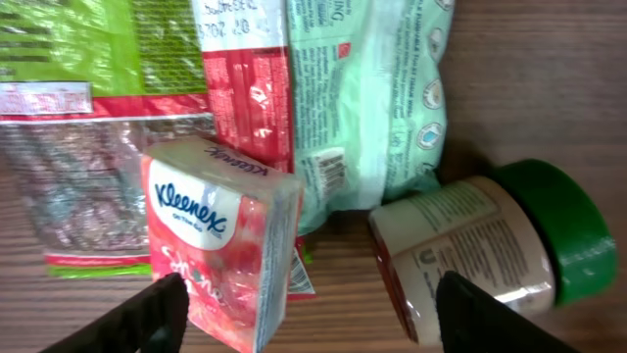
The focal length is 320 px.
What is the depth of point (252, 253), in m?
0.100
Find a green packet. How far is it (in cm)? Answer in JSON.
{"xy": [368, 44], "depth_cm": 11.5}
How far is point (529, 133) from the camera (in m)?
0.170
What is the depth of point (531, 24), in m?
0.149
